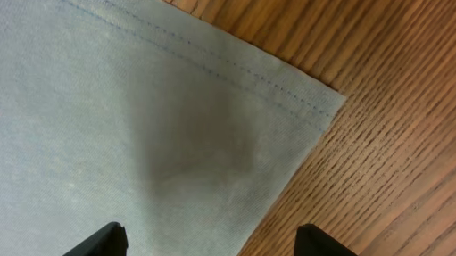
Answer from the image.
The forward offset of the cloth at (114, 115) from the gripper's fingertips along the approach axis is 0.04 meters.
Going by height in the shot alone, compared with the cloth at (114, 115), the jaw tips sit lower.
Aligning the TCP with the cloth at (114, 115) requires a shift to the left.
